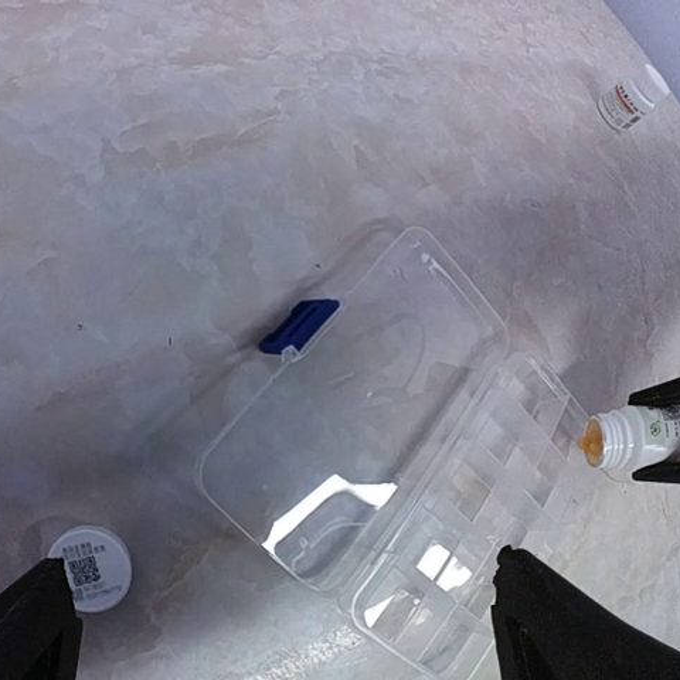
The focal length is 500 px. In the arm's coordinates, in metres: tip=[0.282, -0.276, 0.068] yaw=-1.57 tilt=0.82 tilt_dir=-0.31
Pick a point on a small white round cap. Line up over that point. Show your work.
Small white round cap: at (98, 560)
Spot straight below the gripper: (223, 556)
Error right in the picture ≈ -0.040 m
Error up in the picture ≈ 0.000 m
Picture right, in the arm's axes = (cos(yaw), sin(yaw)) = (cos(-1.57), sin(-1.57)) = (0.001, -1.000)
Picture up, in the arm's axes = (-sin(yaw), cos(yaw)) = (1.000, 0.001)
Move = error right · picture right + error up · picture up = -0.040 · (0.001, -1.000) + 0.000 · (1.000, 0.001) = (0.000, 0.040) m
Target = tip + move = (0.282, -0.276) + (0.000, 0.040) = (0.282, -0.236) m
Length of the move = √(0.000² + 0.040²) = 0.040 m
Already lined up (within 0.02 m)? 0.040 ≥ 0.02, so no
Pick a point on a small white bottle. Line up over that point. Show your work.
Small white bottle: at (633, 98)
Spot straight below the gripper: (223, 556)
Error right in the picture ≈ 0.296 m
Error up in the picture ≈ 0.278 m
Picture right, in the arm's axes = (cos(yaw), sin(yaw)) = (cos(-1.57), sin(-1.57)) = (0.001, -1.000)
Picture up, in the arm's axes = (-sin(yaw), cos(yaw)) = (1.000, 0.001)
Move = error right · picture right + error up · picture up = 0.296 · (0.001, -1.000) + 0.278 · (1.000, 0.001) = (0.278, -0.296) m
Target = tip + move = (0.282, -0.276) + (0.278, -0.296) = (0.560, -0.572) m
Length of the move = √(0.278² + (-0.296)²) = 0.406 m
Already lined up (within 0.02 m)? 0.406 ≥ 0.02, so no
